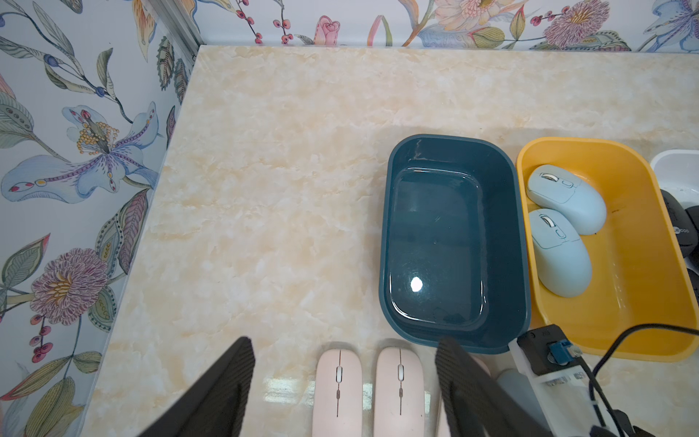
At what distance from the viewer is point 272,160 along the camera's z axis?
402 millimetres

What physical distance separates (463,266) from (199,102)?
50.9 centimetres

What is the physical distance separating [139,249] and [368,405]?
378 millimetres

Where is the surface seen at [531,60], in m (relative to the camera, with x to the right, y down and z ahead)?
(0.343, -0.265, 0.454)

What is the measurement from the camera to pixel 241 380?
3.35 inches

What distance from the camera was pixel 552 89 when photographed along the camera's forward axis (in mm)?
433

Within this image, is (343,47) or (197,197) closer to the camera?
(197,197)

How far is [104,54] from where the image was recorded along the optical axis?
350 mm

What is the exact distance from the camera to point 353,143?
409 mm

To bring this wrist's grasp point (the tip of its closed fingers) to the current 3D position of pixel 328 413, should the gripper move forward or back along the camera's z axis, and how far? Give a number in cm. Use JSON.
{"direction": "forward", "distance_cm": 17.5}

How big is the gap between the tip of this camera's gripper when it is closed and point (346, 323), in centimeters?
24.4

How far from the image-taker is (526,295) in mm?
270

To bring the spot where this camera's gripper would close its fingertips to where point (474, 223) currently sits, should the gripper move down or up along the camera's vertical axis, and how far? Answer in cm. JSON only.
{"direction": "up", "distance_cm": 3.6}

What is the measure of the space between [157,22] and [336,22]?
1.050 feet

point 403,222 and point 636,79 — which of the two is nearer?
point 403,222

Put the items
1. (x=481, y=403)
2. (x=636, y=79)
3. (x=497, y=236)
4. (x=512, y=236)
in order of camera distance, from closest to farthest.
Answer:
(x=481, y=403) → (x=512, y=236) → (x=497, y=236) → (x=636, y=79)

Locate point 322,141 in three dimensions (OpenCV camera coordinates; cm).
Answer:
(-4.0, -11.3, 41.1)

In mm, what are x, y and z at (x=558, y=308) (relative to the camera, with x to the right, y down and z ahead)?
(279, 118, 322)

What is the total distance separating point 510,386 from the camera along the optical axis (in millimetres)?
283

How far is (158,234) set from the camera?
36.8 cm

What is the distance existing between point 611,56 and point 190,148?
77.2 centimetres

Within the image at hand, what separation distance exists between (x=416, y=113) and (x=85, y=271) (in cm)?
54.3

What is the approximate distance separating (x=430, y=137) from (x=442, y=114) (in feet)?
0.395

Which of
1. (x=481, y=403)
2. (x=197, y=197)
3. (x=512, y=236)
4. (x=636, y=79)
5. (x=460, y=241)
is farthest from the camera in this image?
(x=636, y=79)

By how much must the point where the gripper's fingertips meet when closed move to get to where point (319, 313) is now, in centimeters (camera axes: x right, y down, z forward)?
(-3.7, 7.5, 23.4)

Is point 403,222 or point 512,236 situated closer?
point 512,236

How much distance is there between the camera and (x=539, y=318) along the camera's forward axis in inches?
10.44
